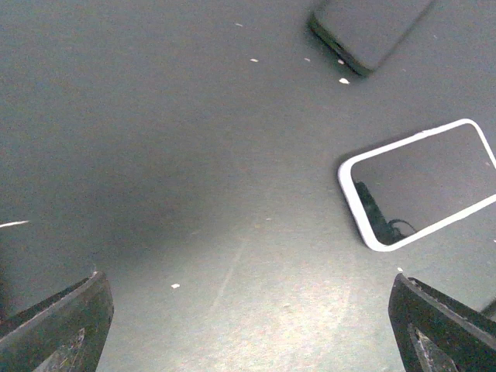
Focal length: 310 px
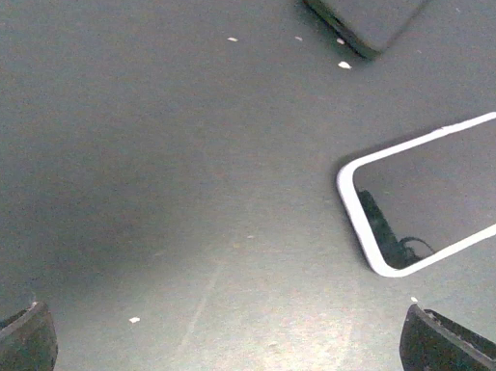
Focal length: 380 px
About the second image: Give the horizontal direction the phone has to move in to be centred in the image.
left

